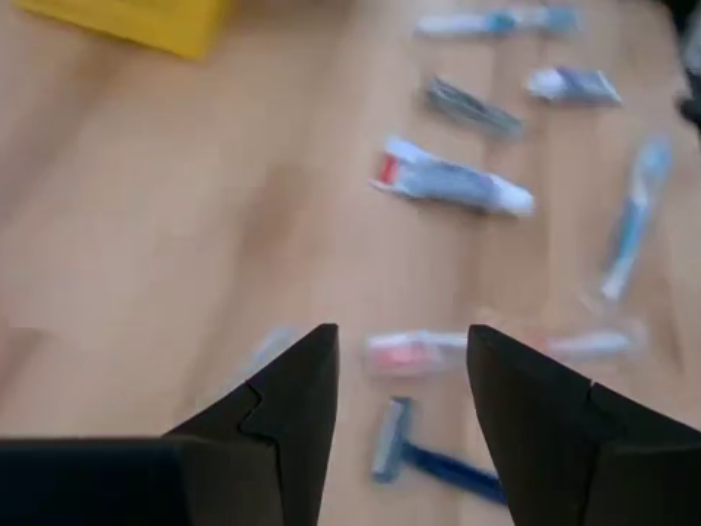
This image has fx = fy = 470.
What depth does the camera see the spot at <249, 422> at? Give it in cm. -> 6.4cm.
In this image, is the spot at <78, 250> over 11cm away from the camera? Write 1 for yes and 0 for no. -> 1
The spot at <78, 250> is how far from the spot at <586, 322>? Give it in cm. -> 28.9cm.
